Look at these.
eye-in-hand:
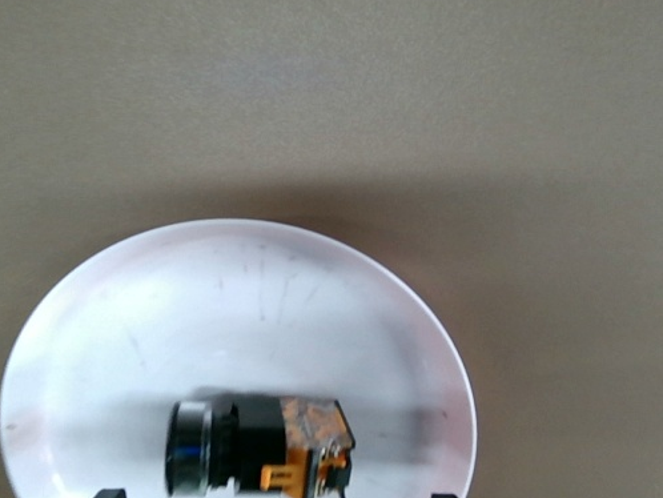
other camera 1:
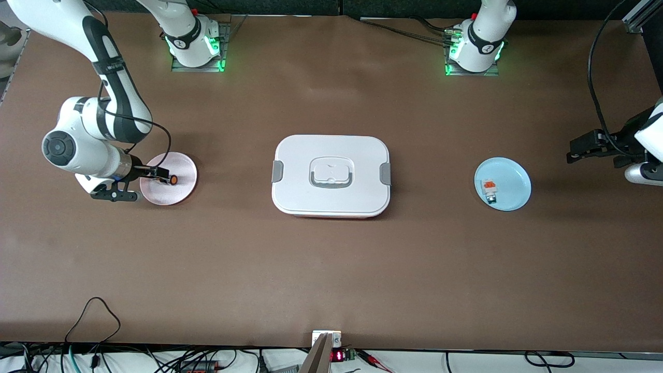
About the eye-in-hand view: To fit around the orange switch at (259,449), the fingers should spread 3.7 cm.
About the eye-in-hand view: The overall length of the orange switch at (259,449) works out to 6.6 cm.
